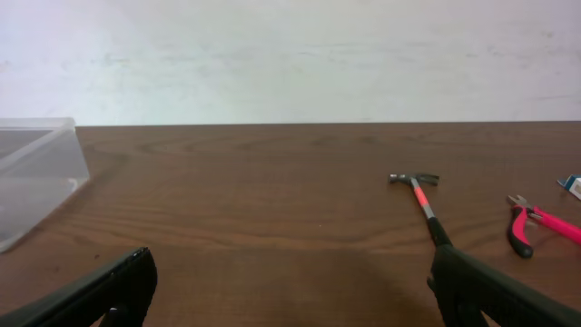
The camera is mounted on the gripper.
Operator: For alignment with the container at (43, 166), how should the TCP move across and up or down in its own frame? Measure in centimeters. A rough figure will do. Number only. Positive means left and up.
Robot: (+31, -9)
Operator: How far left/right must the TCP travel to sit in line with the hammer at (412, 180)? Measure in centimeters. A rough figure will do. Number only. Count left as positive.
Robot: -17
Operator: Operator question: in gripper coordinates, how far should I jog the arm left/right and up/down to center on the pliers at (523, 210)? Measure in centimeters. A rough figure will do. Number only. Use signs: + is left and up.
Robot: (-28, -13)
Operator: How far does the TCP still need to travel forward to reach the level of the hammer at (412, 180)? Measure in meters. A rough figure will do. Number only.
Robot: 0.29
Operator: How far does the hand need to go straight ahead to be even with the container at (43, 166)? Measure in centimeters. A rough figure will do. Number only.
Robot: 26
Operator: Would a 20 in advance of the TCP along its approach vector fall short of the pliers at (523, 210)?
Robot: nope
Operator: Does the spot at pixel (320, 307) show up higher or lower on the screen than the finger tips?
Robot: lower
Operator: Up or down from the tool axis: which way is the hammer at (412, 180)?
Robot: down
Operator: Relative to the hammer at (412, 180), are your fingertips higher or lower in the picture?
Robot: lower
